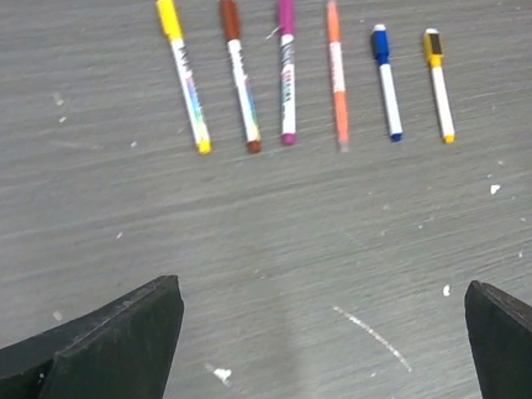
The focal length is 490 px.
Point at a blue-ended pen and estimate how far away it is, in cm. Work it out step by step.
Pixel: (380, 45)
Edge pixels: (377, 25), (396, 141)
Apparent span = sqrt((396 - 377)^2 + (141 - 25)^2) = 118 px
Physical span: about 10.9 cm
Depth = focal length * physical span / apparent span = 490 * 10.9 / 118 = 45.3 cm
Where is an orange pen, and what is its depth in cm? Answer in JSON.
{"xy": [333, 24], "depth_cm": 43.3}
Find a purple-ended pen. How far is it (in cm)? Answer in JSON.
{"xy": [286, 1], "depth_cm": 42.3}
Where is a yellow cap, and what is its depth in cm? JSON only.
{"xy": [166, 8], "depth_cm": 39.6}
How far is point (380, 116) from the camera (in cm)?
42.7
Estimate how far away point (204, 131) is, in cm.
38.1
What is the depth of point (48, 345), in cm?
8.9
